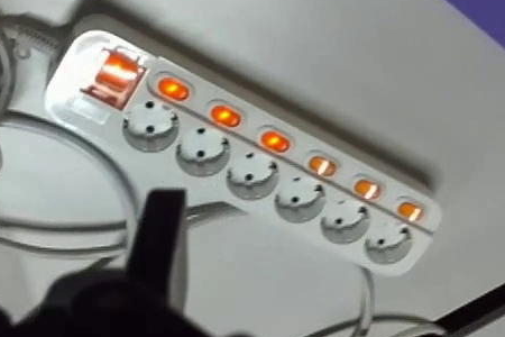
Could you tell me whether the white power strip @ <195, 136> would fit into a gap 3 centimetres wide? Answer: No
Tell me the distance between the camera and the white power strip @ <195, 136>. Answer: Close to 58.9 centimetres.
